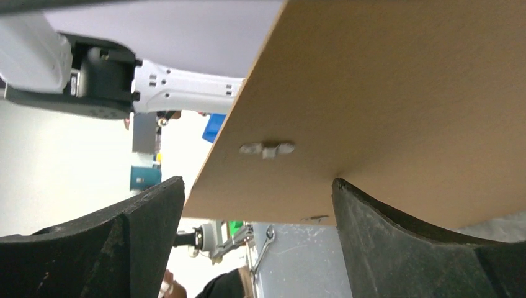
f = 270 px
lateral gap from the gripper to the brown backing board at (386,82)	46 millimeters to the right.
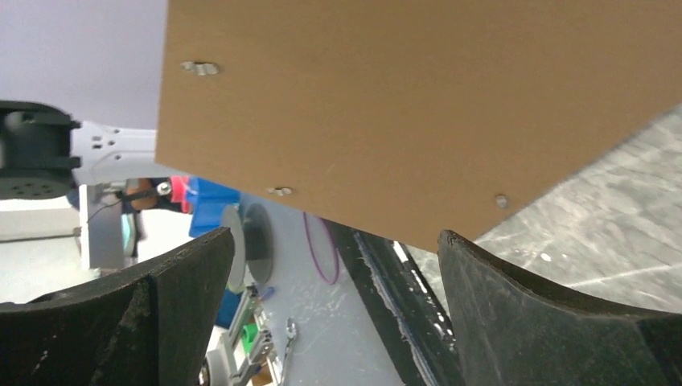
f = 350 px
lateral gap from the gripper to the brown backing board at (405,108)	46 millimeters to the right.
